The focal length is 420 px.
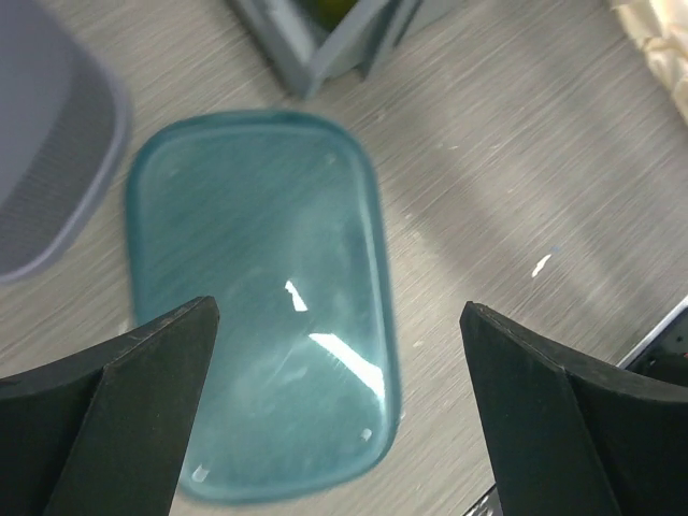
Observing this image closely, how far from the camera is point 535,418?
93mm

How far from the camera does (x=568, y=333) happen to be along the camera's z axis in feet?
1.58

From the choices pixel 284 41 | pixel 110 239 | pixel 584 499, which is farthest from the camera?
pixel 110 239

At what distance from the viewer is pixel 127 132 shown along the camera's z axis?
0.40m

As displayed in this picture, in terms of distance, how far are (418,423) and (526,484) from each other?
368 millimetres

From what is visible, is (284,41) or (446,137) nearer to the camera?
(284,41)

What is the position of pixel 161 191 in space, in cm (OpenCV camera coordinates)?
(-17.5, -6.5, 40.2)

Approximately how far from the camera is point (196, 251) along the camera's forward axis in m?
0.41

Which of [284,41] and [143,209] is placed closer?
[284,41]

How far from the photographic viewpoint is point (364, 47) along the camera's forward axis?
1.239ft

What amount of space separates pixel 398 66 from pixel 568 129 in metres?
0.22

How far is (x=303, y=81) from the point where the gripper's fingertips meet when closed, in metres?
0.28

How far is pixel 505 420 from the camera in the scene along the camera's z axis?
11.0 cm

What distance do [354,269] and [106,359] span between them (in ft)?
1.16

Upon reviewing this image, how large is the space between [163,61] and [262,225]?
185mm

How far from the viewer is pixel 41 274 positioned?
1.243 ft

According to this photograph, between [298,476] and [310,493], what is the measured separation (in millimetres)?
22

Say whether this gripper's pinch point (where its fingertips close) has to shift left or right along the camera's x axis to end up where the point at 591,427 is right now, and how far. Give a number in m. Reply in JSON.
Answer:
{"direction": "right", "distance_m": 0.045}

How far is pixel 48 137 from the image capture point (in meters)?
0.38

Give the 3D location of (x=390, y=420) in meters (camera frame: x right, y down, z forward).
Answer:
(0.048, 0.168, 0.438)

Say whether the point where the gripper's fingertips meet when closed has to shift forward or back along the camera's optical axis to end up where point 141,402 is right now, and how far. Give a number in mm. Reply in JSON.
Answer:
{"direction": "back", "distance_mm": 55}

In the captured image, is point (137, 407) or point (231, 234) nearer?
point (137, 407)

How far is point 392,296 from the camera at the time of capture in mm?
443

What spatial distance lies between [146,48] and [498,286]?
1.431 ft

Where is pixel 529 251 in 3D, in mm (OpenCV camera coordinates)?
(210, -10, 477)

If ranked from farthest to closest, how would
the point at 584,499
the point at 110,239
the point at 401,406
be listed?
1. the point at 401,406
2. the point at 110,239
3. the point at 584,499

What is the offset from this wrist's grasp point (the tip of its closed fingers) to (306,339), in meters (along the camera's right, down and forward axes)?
(-0.035, 0.063, 0.275)
